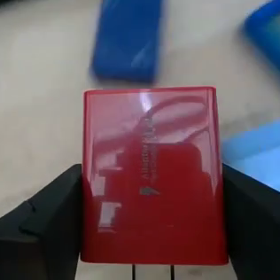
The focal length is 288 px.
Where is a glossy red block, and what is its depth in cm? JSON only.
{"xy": [153, 174], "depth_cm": 8.9}
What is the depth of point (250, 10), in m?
0.176
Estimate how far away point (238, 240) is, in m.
0.083
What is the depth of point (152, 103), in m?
0.093
